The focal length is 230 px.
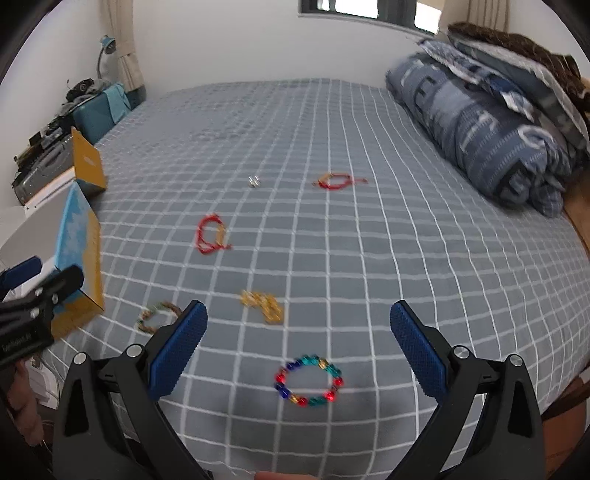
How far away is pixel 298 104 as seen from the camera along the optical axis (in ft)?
2.586

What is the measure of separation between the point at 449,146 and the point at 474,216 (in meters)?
0.295

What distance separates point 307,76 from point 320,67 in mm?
83

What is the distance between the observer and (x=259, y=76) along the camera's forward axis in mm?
939

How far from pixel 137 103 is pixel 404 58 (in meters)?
1.546

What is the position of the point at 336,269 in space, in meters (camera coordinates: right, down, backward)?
(0.045, 0.038, -0.296)

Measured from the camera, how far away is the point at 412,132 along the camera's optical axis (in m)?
0.696

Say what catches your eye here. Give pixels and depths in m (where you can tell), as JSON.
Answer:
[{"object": "multicoloured bead bracelet", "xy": [308, 380]}, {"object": "red cord bracelet", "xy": [211, 234]}, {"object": "bed", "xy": [332, 258], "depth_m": 0.308}, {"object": "gold chain", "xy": [263, 306]}]

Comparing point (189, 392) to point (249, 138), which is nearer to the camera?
point (189, 392)

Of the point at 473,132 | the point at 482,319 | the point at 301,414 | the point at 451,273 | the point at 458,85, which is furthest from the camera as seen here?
the point at 458,85

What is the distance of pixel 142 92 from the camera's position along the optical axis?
0.930 metres

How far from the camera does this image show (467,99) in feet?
1.377

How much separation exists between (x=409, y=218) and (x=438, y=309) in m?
0.171

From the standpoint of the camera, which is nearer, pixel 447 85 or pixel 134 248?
pixel 134 248

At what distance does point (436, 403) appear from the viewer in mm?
168

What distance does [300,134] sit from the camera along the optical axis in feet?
2.026

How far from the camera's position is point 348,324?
0.247 meters

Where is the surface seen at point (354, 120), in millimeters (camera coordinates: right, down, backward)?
(188, -430, -718)
